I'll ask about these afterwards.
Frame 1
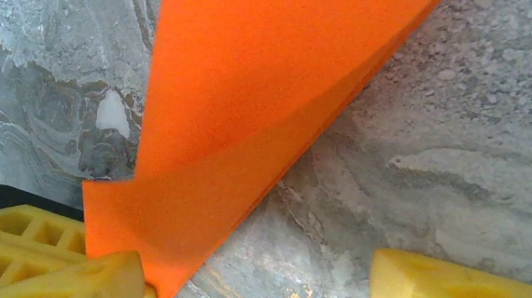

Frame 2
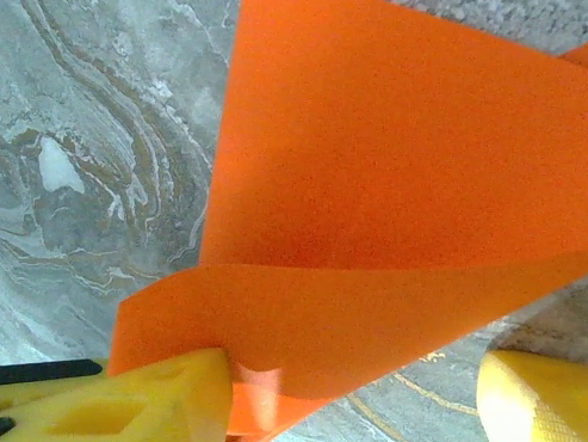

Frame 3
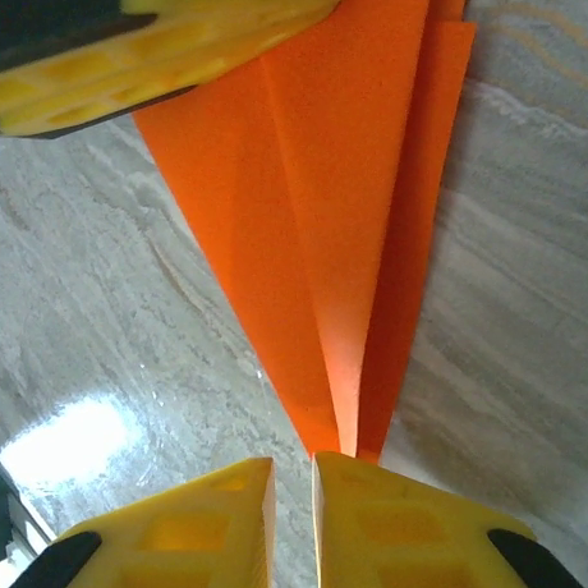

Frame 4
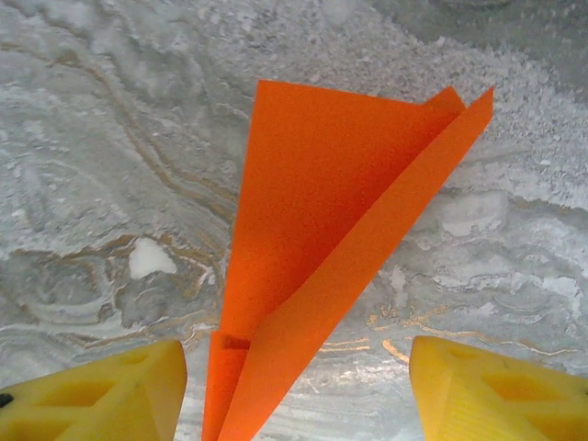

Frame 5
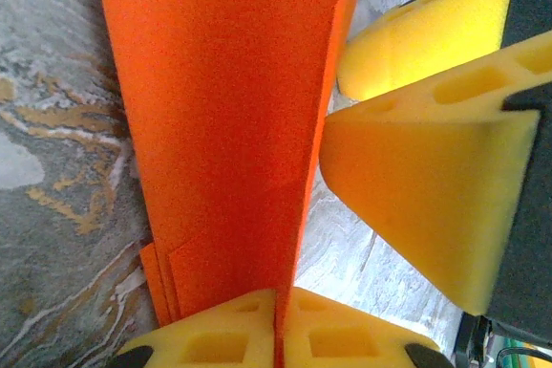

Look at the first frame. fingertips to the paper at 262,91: Right 2 mm; up 36 mm; forward 31 mm
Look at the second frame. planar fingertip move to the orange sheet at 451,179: Right 15 mm; up 39 mm
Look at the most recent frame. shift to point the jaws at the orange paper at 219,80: Left 11 mm; up 55 mm
